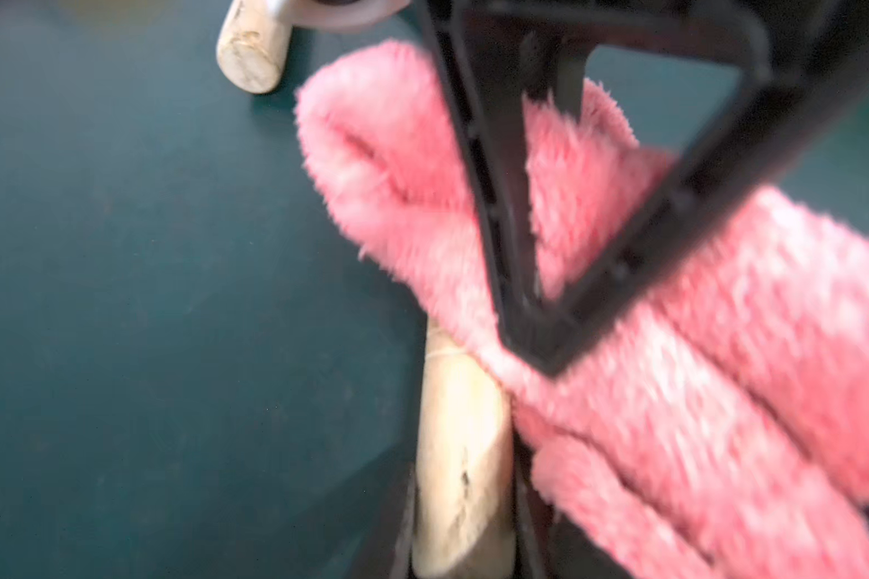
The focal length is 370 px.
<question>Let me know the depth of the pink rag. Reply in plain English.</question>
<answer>About 0.057 m from the camera.</answer>
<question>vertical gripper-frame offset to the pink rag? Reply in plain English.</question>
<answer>I'd say 0.048 m up.</answer>
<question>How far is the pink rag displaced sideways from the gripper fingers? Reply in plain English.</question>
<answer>About 0.050 m right.</answer>
